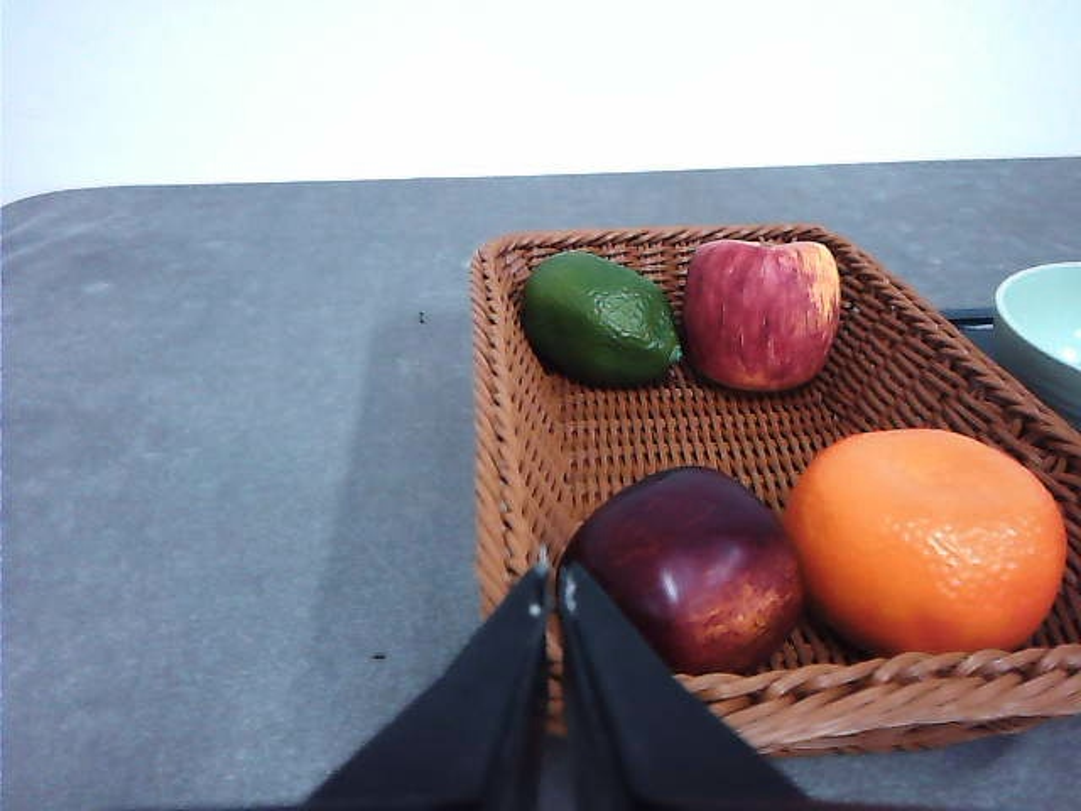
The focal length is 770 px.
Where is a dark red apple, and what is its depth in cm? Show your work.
Position in the image: (688, 553)
Edge pixels: (624, 490), (777, 646)
Apparent size = √((777 - 624)² + (646 - 490)²) = 219 px
True size ≈ 5.8 cm
Depth = focal length · true size / apparent size = 770 · 5.8 / 219 = 20.4 cm
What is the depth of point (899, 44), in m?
0.682
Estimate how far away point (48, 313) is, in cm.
46.4
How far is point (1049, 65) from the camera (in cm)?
70.6
